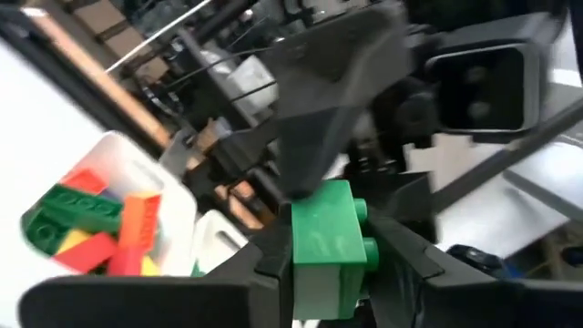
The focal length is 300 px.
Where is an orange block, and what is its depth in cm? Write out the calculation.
Location: (140, 203)
Edges: (122, 218), (156, 223)
Span in the image = √((156 - 122)² + (223 - 218)²) = 34 px
Real span ≈ 3.3 cm
Depth = focal length · real span / span in the image = 300 · 3.3 / 34 = 29.1 cm
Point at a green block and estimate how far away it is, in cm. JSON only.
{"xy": [82, 210], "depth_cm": 27.5}
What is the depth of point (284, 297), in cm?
7.0
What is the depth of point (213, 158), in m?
0.539
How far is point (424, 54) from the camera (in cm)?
14.7
